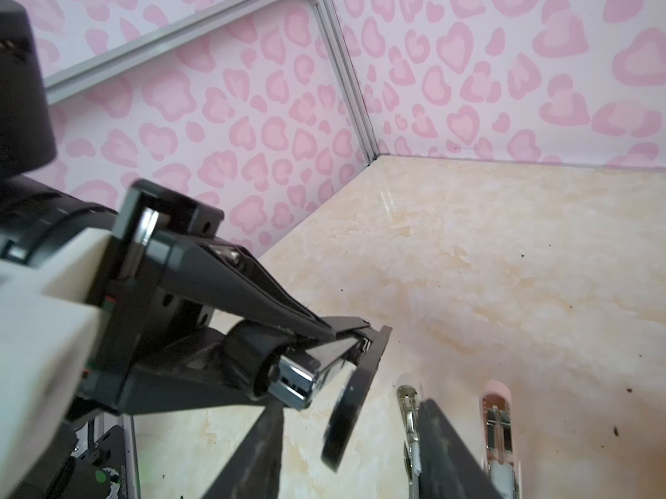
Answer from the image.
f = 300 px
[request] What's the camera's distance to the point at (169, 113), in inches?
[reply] 23.0 inches
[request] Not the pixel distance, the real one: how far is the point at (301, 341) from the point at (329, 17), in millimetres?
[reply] 751 millimetres
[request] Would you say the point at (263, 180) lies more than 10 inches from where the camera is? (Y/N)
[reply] Y
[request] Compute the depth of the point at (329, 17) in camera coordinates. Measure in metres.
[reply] 0.671 metres
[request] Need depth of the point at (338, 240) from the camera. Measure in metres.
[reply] 0.576 metres
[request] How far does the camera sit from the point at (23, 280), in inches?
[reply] 3.1 inches
